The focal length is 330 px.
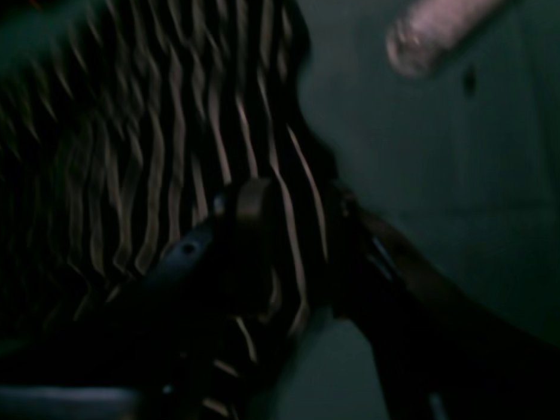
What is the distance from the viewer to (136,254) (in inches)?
13.12

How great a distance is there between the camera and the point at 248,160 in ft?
1.044

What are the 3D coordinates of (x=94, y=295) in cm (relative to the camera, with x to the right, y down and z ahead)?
(-18.5, 8.6, 33.6)

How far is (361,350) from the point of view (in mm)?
251

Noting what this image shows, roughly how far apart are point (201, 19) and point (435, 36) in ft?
0.833

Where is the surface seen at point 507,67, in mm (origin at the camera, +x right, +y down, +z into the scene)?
(190, -119, 264)

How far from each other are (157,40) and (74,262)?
26.8 centimetres

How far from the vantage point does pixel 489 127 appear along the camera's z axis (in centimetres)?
25.8

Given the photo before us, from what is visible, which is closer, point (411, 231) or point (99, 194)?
point (411, 231)

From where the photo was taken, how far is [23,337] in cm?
35.3

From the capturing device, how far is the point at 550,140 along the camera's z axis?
0.793ft

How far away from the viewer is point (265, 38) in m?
0.345

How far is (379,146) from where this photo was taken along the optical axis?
0.282m

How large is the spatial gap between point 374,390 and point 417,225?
0.131 meters

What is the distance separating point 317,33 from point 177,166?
0.194m

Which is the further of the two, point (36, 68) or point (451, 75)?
point (36, 68)

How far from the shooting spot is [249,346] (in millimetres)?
278

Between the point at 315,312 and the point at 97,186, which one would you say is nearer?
the point at 315,312

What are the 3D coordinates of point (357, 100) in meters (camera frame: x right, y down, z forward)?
(0.071, -0.100, 0.298)

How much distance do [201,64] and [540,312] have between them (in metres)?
0.381

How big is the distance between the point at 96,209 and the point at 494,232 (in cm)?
37.9
